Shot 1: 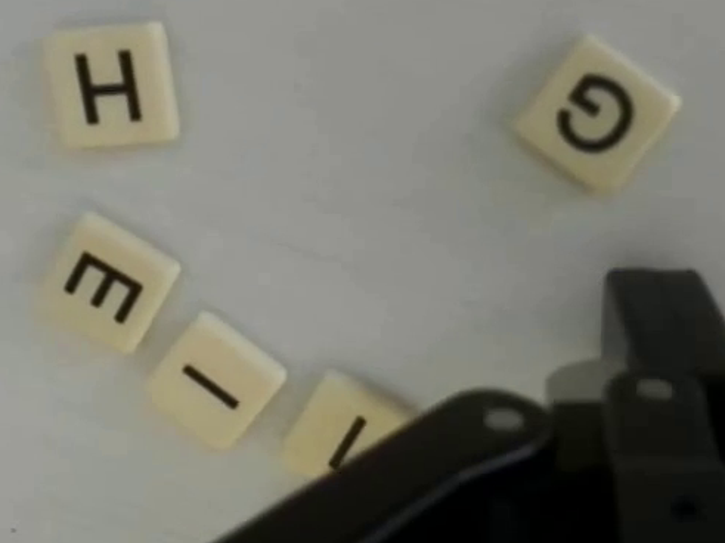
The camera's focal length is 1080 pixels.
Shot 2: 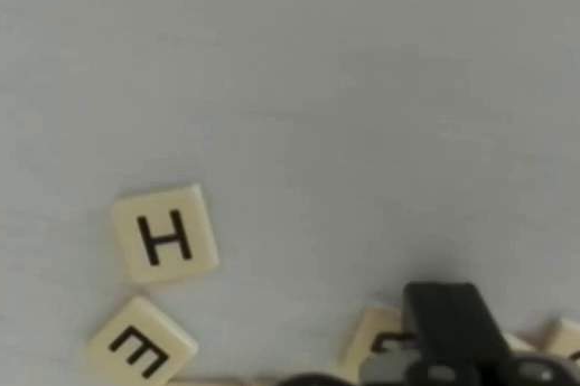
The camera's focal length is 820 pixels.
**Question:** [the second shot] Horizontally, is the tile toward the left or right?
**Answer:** left

